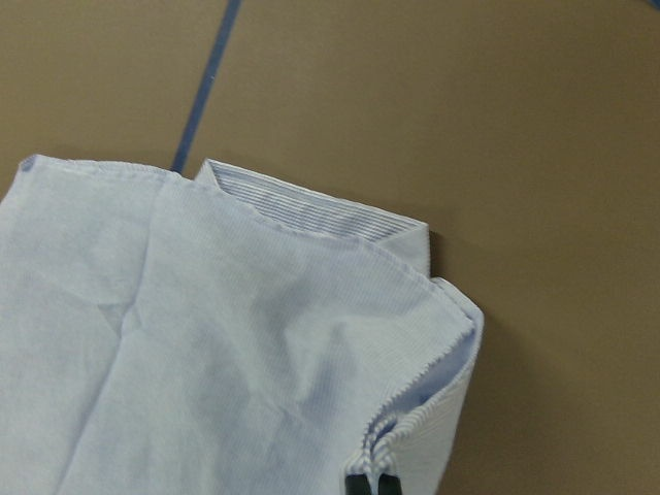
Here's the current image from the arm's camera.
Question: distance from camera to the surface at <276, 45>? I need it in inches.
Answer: 13.0 inches.

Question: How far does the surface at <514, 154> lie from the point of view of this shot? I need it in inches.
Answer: 11.2 inches.

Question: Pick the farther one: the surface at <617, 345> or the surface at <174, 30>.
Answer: The surface at <174, 30>.

